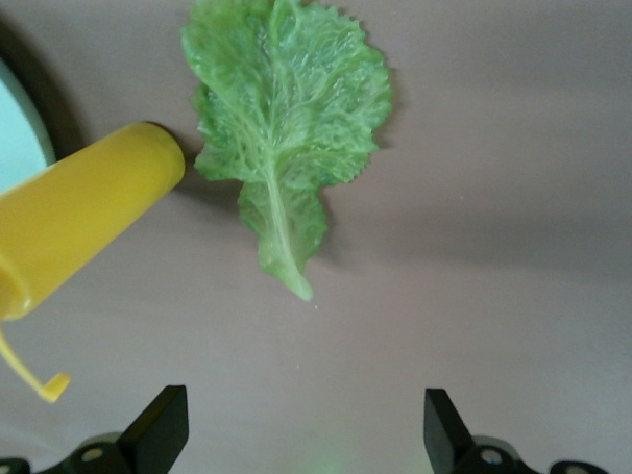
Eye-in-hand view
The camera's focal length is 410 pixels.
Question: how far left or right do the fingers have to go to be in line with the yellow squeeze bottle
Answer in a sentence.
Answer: The side-to-side move that centers the gripper on the yellow squeeze bottle is 4.5 inches to the left.

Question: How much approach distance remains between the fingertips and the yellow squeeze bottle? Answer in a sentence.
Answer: The forward distance from the fingertips along the gripper's axis to the yellow squeeze bottle is 1.1 inches.

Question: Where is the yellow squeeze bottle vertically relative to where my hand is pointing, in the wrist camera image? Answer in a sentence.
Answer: In the wrist view, the vertical jog that puts the tool tip in line with the yellow squeeze bottle is 2.8 inches up.

